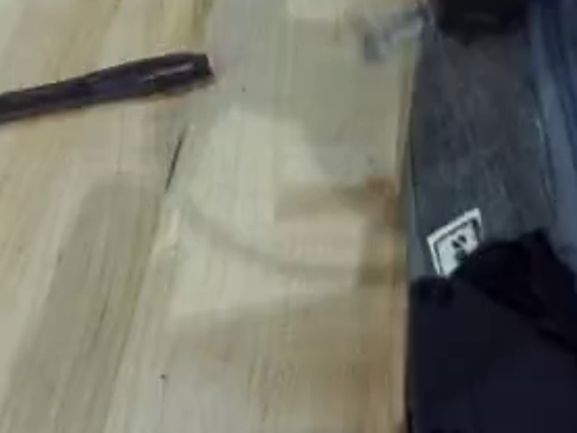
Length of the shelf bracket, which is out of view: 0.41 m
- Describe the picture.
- A blurry view looks down on a pale wooden surface with a dark, slender object on the left and dark fabric along the right side.
- i need the depth for the point seen at (x=46, y=96)
- Roughly 13.3 in
- Please tell me the depth of pixel (x=173, y=88) as seen from the camera.
- Roughly 13.4 in
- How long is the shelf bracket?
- 0.41 m
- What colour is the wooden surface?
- The wooden surface is a light tan.
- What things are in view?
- A wooden surface, a dark stick-like object, grey fabric with a small black-and-white label, and some black material are in view.
- Which would the camera see as farther away: pixel (x=169, y=40) or pixel (x=557, y=238)?
- Pixel (x=169, y=40)
